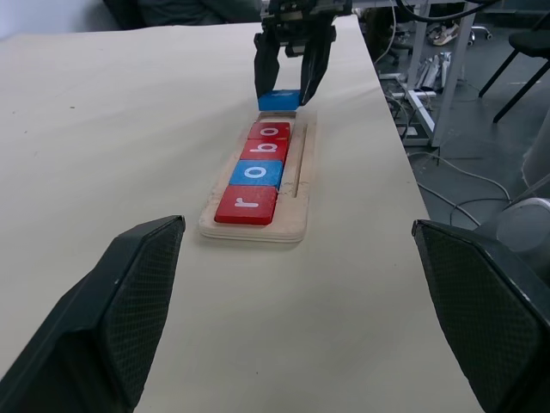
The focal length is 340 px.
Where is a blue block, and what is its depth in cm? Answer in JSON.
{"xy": [251, 172], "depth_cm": 20.9}
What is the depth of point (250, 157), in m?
0.225
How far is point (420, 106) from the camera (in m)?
1.815
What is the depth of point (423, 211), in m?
0.187
